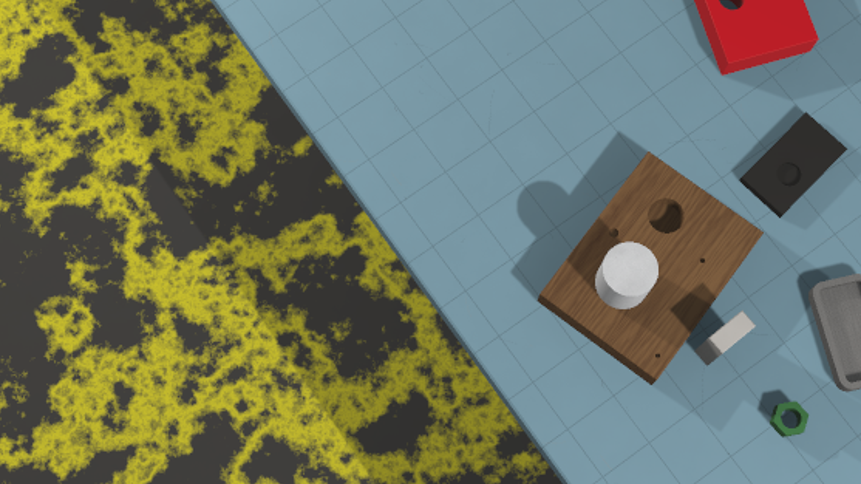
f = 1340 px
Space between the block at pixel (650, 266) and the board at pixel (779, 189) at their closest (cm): 3cm
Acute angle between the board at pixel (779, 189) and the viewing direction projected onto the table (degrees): 45 deg
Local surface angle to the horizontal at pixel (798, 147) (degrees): 0 deg
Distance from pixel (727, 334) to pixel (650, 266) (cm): 8cm
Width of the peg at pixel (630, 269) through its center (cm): 4cm
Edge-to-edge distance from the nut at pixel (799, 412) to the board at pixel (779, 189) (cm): 16cm
